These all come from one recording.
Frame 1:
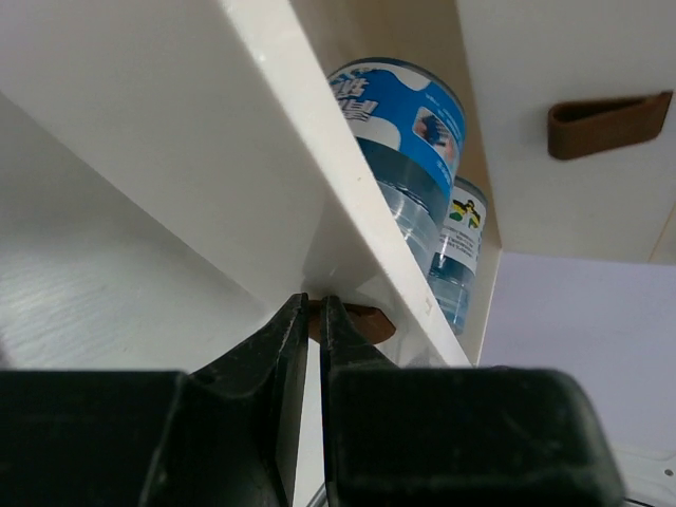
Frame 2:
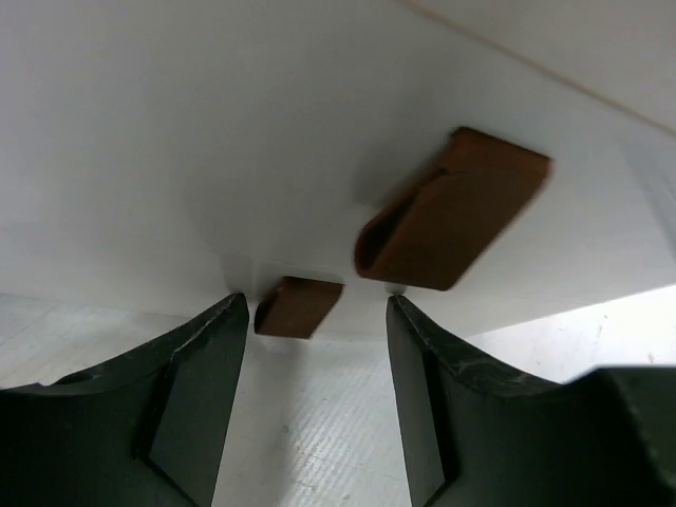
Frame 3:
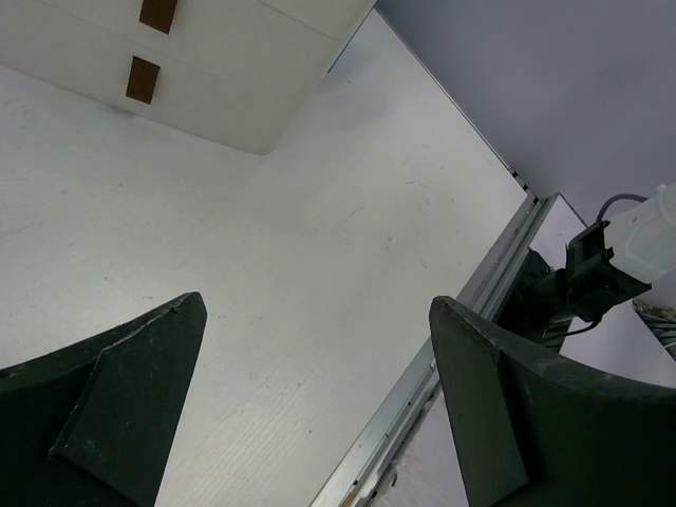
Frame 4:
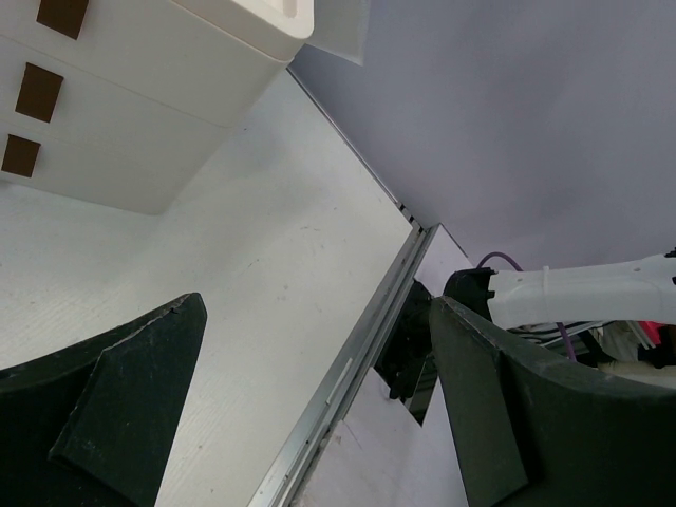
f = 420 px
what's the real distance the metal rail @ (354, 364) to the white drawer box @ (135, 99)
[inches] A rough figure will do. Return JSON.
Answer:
{"estimate_in": 15}
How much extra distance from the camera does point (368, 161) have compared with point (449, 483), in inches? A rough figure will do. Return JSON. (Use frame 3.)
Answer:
{"estimate_in": 5}
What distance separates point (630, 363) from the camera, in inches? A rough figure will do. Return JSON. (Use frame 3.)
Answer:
{"estimate_in": 25}
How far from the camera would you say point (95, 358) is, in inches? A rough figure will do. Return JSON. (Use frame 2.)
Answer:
{"estimate_in": 6}
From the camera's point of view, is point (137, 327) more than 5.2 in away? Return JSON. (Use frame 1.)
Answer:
{"estimate": true}
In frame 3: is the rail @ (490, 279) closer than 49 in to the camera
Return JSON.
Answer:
{"estimate": true}
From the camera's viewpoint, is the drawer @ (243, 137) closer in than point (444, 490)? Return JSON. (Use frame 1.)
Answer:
{"estimate": false}
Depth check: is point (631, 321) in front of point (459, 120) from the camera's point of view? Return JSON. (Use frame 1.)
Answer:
{"estimate": false}
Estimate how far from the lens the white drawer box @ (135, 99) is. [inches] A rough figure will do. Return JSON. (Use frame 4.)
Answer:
{"estimate_in": 12}
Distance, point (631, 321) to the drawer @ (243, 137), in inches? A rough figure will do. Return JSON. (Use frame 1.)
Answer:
{"estimate_in": 31}
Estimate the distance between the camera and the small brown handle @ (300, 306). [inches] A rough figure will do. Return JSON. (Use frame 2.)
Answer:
{"estimate_in": 5}
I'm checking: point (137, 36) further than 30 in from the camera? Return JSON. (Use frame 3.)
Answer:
{"estimate": false}
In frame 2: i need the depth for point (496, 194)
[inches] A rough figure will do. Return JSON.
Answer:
{"estimate_in": 3}
